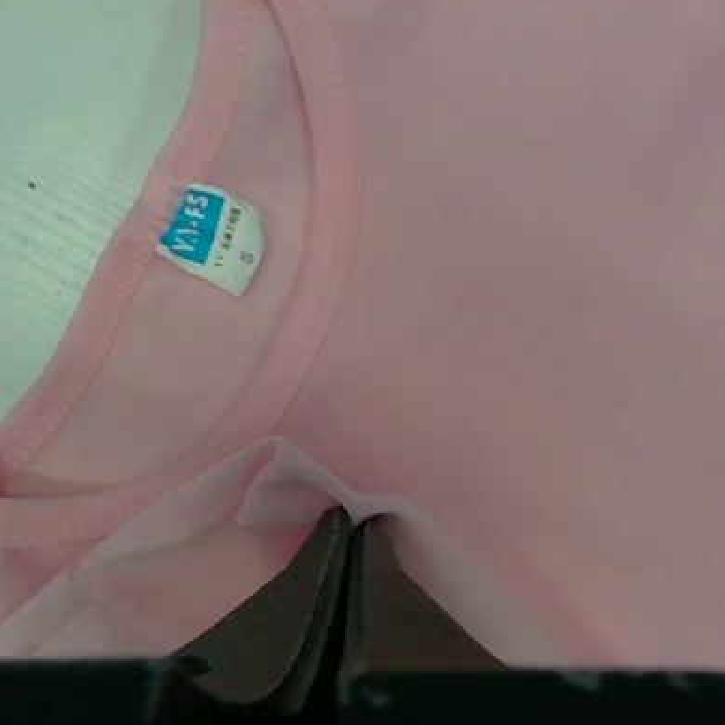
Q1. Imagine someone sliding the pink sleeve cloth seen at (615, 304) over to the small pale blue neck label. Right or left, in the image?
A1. left

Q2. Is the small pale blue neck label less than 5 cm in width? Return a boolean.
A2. true

